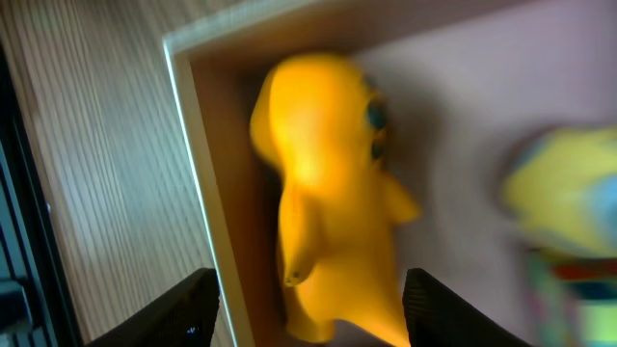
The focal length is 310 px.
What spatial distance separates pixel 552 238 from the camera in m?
0.128

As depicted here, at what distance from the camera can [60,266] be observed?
274 mm

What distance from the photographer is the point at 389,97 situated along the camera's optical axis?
0.185m

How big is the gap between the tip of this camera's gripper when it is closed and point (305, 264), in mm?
31

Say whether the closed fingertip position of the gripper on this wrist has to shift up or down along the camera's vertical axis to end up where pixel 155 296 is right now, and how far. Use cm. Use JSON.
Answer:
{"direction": "down", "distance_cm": 6.6}

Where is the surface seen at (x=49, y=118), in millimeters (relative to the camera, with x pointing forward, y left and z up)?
(260, 215, 45)

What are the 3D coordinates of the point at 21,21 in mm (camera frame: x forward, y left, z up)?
(257, 235, 124)

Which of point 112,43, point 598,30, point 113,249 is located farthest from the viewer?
point 113,249

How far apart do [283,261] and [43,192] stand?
263 millimetres

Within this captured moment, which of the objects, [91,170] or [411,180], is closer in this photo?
[411,180]

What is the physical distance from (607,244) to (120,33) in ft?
1.011

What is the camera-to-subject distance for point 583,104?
159mm

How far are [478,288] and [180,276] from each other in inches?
8.24

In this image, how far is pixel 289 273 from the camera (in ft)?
0.410

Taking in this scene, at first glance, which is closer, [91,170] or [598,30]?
[598,30]

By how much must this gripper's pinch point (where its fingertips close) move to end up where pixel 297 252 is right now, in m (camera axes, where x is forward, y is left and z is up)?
(0.030, 0.003, 0.003)

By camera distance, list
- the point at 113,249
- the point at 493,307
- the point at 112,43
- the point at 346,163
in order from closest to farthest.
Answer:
1. the point at 346,163
2. the point at 493,307
3. the point at 112,43
4. the point at 113,249

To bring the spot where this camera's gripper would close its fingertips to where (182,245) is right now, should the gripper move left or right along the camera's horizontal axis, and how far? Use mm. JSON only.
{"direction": "left", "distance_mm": 94}

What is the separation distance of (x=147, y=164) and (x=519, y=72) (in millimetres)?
252

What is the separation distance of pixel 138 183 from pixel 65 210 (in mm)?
84

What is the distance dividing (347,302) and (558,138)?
115 millimetres

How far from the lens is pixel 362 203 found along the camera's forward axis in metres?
0.135

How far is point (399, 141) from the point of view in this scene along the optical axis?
18.6 cm

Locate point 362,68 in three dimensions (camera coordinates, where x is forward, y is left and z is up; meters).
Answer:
(0.187, -0.034, 0.062)

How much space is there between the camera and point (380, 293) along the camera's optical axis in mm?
134

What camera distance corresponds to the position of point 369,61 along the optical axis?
7.31 inches

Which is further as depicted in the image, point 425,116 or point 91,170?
point 91,170
